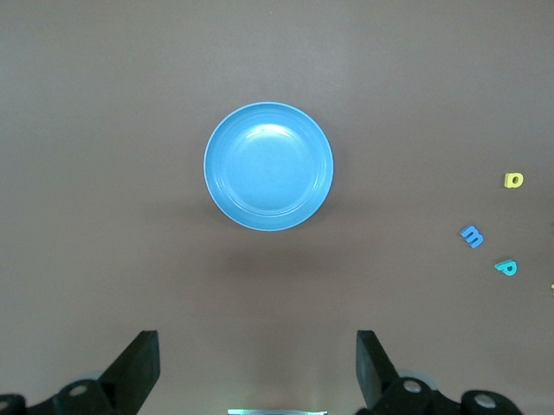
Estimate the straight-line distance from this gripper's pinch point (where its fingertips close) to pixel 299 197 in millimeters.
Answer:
388

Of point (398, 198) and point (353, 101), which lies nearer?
point (353, 101)

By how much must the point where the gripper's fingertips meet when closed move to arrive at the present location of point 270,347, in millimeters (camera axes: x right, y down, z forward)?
(-7, 187, 449)

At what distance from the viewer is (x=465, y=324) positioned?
604mm

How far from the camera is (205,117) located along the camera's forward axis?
0.52 metres

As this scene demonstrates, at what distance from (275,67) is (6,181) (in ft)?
1.54

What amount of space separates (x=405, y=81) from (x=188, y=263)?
0.46 meters

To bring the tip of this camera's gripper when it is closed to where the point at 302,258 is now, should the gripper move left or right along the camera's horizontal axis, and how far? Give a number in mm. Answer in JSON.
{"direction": "right", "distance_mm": 49}

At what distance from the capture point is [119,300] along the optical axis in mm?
590

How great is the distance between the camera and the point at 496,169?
53.7 cm

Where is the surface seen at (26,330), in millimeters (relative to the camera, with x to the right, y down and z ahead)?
(-460, 217, 604)

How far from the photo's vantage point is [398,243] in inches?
22.29

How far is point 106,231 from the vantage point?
56.0cm

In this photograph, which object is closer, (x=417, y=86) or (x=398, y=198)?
(x=417, y=86)

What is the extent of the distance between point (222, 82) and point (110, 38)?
0.575 feet

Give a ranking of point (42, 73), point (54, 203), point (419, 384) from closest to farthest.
1. point (419, 384)
2. point (42, 73)
3. point (54, 203)

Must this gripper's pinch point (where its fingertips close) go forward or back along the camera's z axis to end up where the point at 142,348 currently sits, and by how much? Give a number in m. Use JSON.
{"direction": "back", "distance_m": 0.032}

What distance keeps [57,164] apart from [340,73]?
1.536 feet

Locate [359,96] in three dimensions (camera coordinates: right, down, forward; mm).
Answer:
(122, -176, 510)

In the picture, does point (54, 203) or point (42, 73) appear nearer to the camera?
point (42, 73)

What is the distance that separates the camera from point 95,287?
1.917 ft

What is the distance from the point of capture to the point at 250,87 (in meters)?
0.51

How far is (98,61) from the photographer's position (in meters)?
0.50

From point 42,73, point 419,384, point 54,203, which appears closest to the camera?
point 419,384

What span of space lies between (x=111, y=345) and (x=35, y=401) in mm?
200

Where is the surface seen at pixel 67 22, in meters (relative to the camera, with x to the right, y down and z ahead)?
(-0.310, -0.275, 0.484)

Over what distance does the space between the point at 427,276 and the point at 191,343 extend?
1.437 ft
